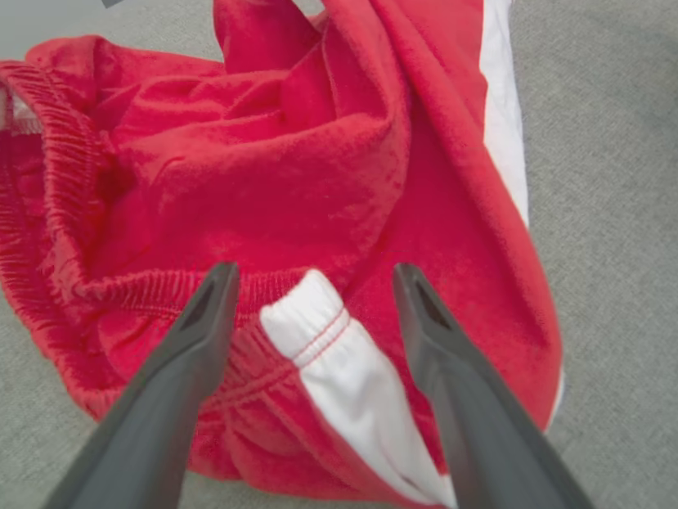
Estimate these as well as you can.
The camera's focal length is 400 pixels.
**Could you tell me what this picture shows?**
Two dark gripper fingers reach over a crumpled red garment with white stripes and a gathered elastic edge, lying on a speckled grey surface.

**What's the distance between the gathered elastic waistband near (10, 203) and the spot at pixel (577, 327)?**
22.2cm

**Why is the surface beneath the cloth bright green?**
It isn't green; it's grey.

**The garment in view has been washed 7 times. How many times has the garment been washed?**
7 times

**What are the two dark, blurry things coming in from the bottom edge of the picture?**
The gripper's fingers

